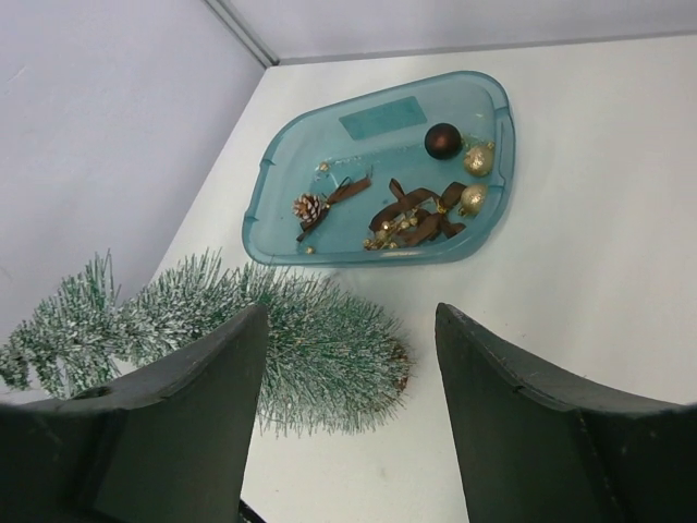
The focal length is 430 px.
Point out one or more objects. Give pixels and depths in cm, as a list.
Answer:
- dark brown ball (442,140): 54.8 cm
- pine cone (308,206): 63.5 cm
- translucent blue tub (327,163): 69.3 cm

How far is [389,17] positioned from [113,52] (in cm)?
47.6

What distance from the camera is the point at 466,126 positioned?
555 millimetres

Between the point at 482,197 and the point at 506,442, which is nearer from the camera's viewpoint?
the point at 506,442

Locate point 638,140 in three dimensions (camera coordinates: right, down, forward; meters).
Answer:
(0.310, -0.135, 0.458)

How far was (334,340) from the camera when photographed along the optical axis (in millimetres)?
335

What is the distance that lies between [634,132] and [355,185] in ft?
1.163

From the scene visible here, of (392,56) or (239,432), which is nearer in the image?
(239,432)

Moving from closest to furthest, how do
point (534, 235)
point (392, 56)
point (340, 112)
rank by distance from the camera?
point (534, 235)
point (340, 112)
point (392, 56)

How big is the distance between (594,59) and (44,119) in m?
0.816

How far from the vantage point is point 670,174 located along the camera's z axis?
1.402 ft

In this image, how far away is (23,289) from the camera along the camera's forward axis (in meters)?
0.724

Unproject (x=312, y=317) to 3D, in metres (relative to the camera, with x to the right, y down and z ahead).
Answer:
(-0.030, 0.039, 0.309)

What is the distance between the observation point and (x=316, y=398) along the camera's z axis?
346 millimetres

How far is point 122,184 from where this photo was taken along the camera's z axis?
31.39 inches

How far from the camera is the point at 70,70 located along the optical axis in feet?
2.263

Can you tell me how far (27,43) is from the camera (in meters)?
0.642

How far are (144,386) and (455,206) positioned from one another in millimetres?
498
